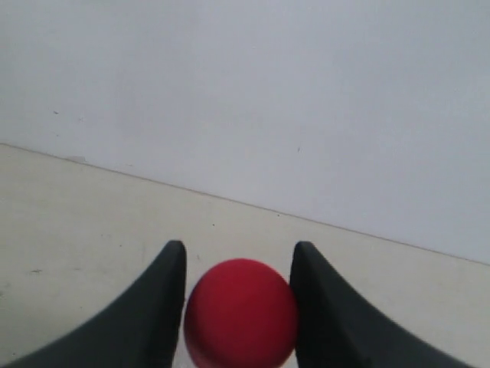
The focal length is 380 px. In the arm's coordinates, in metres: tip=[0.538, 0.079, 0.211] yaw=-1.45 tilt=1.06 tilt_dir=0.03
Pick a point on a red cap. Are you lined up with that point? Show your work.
Red cap: pixel (241, 310)
Spot straight below the gripper: (242, 269)
Error right in the image ≈ -0.003 m
Error up in the image ≈ -0.018 m
Image right, in the arm's axes = (cos(yaw), sin(yaw)) = (cos(-1.45), sin(-1.45)) = (0.121, -0.993)
Image up, in the arm's axes = (-sin(yaw), cos(yaw)) = (0.993, 0.121)
Move = error right × image right + error up × image up = -0.003 × (0.121, -0.993) + (-0.018) × (0.993, 0.121) = (-0.018, 0.001) m
New position = tip + move = (0.538, 0.079) + (-0.018, 0.001) = (0.520, 0.080) m
Length of the move = √((-0.018)² + 0.001²) = 0.018 m
Lined up (within 0.02 m)? 0.018 < 0.02, so yes
